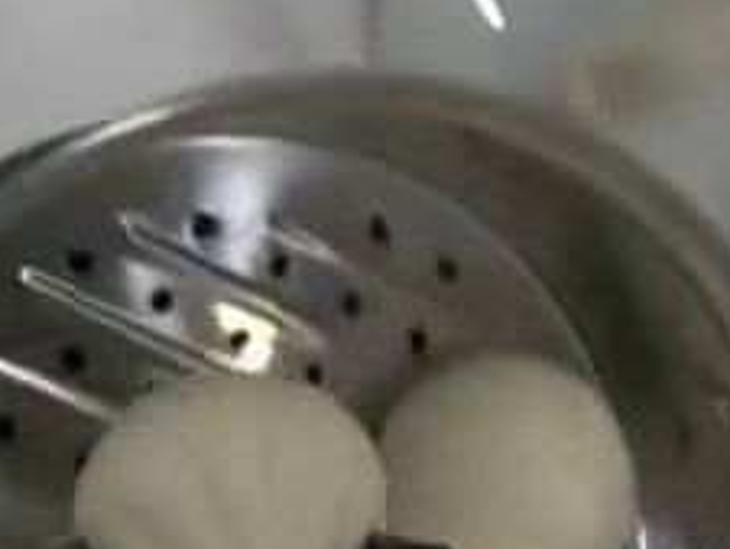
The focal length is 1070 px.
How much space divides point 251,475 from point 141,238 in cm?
7.8

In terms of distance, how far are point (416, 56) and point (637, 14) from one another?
0.13 meters

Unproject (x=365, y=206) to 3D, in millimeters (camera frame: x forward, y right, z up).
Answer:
(302, -1, 19)

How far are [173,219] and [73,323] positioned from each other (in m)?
0.04

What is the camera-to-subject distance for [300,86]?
21.8 centimetres

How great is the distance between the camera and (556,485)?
11.27 inches

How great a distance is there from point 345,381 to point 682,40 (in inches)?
13.53

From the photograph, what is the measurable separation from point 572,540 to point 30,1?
281mm

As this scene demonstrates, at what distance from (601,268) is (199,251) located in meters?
0.11

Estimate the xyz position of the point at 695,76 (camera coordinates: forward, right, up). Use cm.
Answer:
(57.3, 16.1, 9.8)

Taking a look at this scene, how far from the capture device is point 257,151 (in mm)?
283

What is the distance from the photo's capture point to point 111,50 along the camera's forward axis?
16.71 inches

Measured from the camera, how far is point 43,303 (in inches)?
10.15

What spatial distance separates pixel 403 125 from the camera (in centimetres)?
25.5

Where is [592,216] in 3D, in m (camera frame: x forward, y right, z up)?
(0.287, 0.056, 0.014)

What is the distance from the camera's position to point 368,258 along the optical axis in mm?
304

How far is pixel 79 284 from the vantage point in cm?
26.2

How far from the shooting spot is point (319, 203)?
0.967 ft
